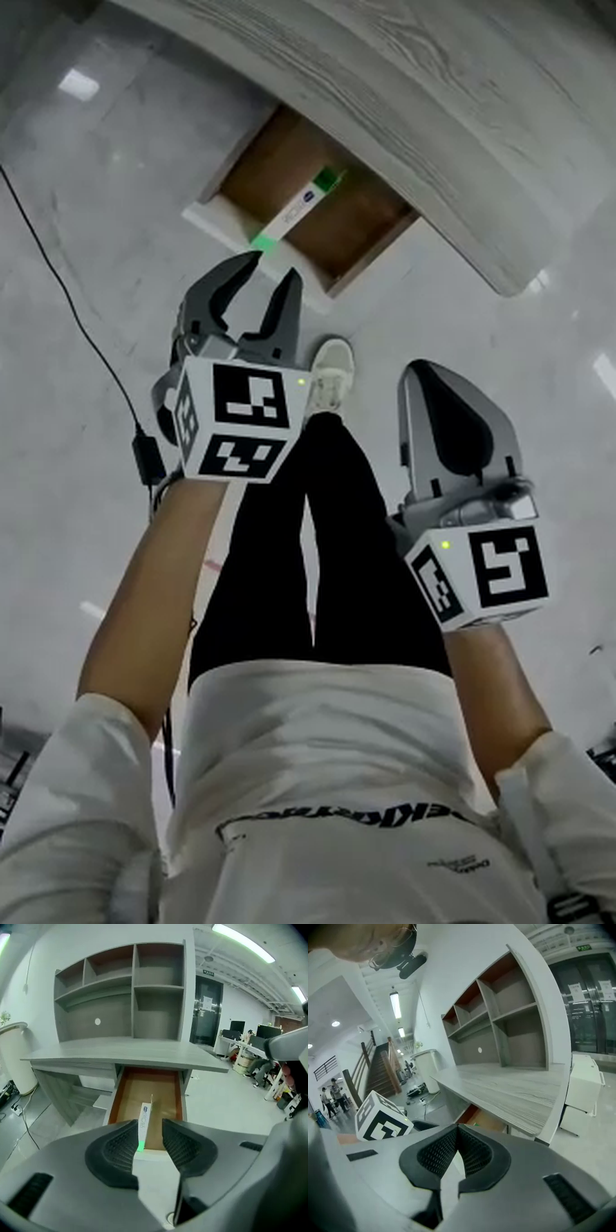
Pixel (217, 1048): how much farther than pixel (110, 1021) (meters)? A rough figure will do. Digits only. 2.65
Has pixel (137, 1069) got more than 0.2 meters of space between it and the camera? yes
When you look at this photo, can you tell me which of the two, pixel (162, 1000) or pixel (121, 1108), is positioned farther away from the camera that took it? pixel (162, 1000)
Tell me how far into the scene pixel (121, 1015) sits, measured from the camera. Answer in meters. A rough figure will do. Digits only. 0.50
